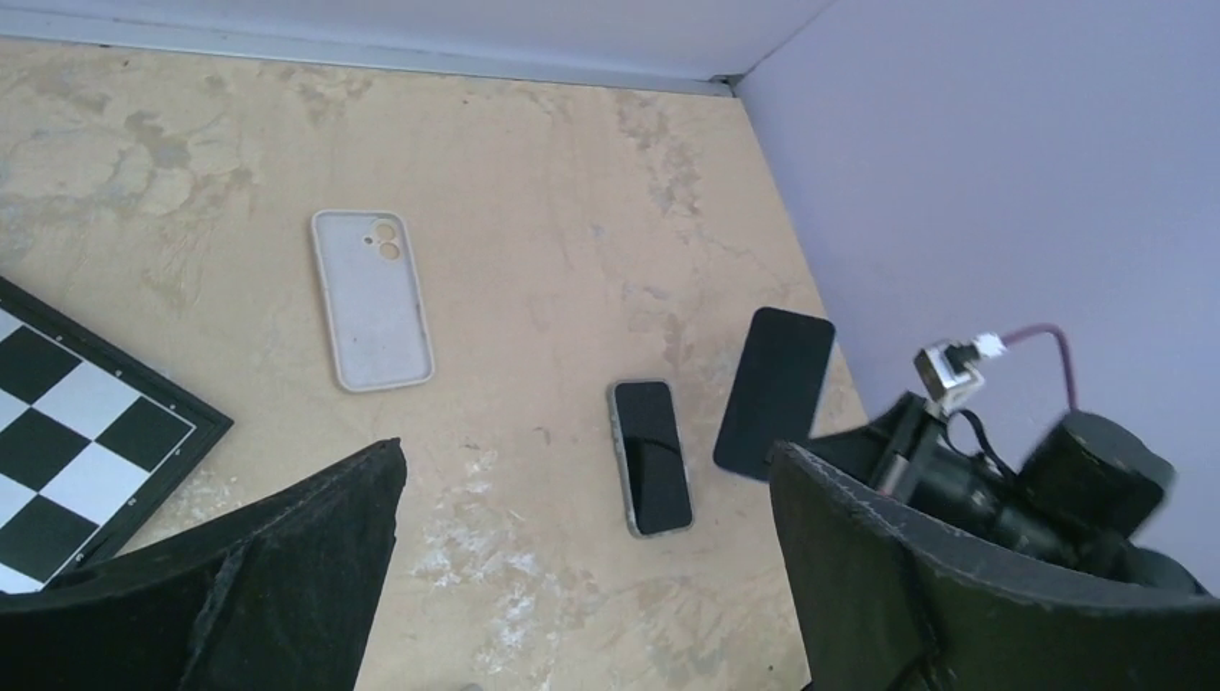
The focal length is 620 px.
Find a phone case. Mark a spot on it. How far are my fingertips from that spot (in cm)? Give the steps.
Where the fingertips would meet: pixel (586, 452), depth ≈ 14.8 cm
Phone case: pixel (361, 245), depth ≈ 50.8 cm
Forward = object depth - fingertip depth = 50.8 - 14.8 = 36.0 cm
Right of the fingertips ≈ -20.5 cm
Down from the fingertips ≈ -11.1 cm
Straight-line distance = √(forward² + right² + down²) = √(36.0² + (-20.5)² + (-11.1)²) = 42.9 cm
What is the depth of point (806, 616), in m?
0.118
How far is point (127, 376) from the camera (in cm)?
37.9
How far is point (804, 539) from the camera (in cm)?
11.9
